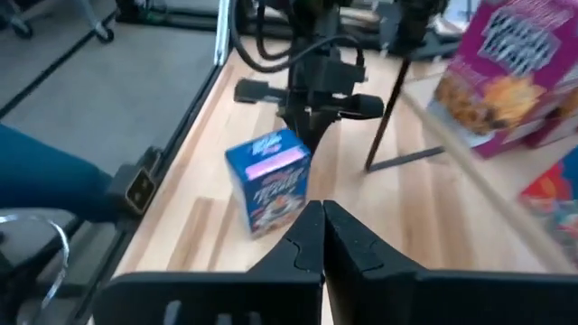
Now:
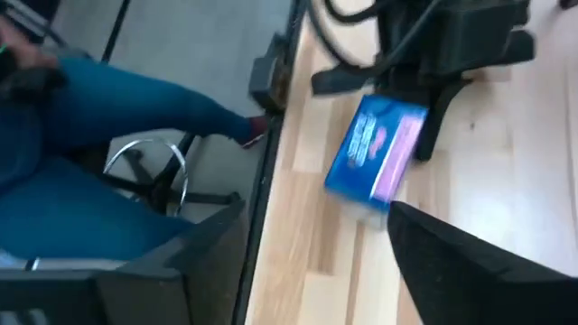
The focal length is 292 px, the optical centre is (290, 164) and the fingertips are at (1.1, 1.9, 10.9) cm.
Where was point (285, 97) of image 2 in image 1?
[146, 204]
